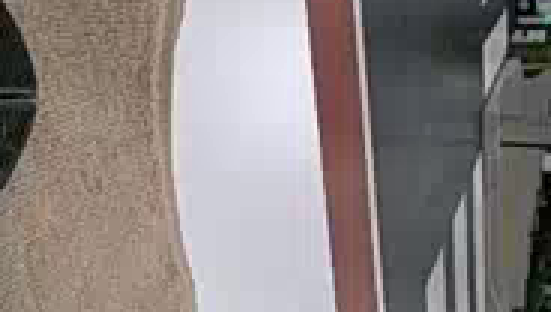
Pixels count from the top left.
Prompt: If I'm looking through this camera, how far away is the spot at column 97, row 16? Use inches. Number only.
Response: 9.5

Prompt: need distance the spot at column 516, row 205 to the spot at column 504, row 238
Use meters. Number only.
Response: 0.488

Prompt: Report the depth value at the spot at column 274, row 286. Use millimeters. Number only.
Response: 418

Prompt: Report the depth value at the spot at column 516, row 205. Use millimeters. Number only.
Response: 7116

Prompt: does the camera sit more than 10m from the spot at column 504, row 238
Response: No

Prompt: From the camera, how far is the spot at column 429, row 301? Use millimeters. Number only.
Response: 4464

